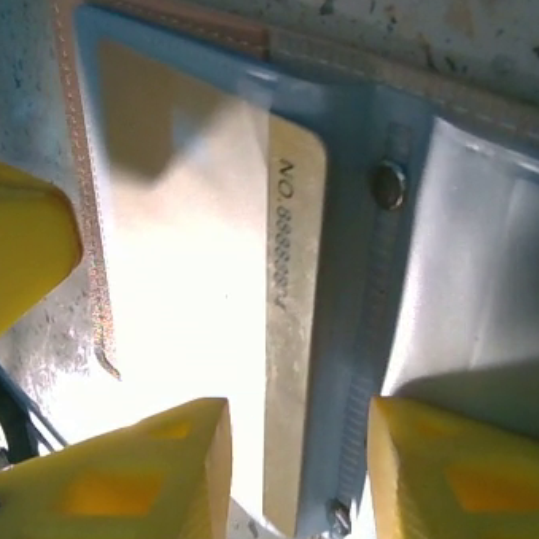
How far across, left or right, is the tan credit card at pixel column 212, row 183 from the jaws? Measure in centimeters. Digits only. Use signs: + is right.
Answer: -1.4
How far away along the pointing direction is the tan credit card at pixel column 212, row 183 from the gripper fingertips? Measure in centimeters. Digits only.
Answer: 2.1
